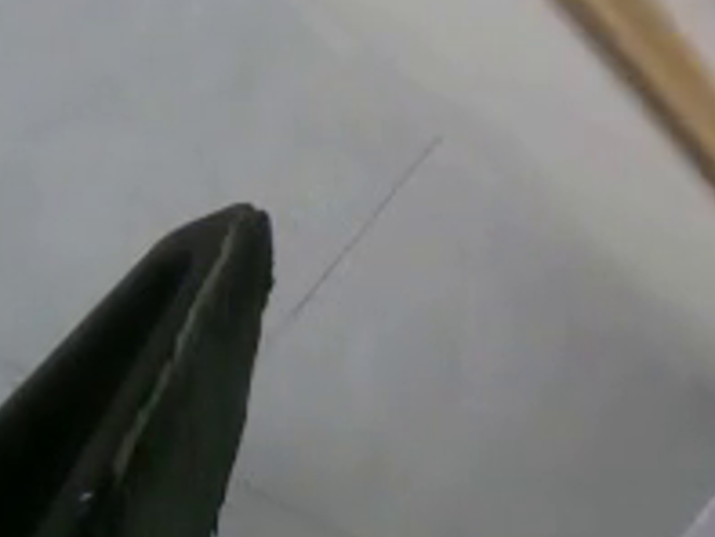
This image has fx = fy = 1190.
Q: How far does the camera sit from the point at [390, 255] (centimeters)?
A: Approximately 65.6cm
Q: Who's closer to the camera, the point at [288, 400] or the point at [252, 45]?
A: The point at [252, 45]
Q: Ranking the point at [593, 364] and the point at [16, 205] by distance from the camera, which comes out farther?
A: The point at [593, 364]
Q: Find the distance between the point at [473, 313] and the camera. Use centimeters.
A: Approximately 69.1cm
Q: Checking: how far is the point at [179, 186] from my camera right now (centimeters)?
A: Approximately 58.6cm
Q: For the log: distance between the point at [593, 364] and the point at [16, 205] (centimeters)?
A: Approximately 35.0cm
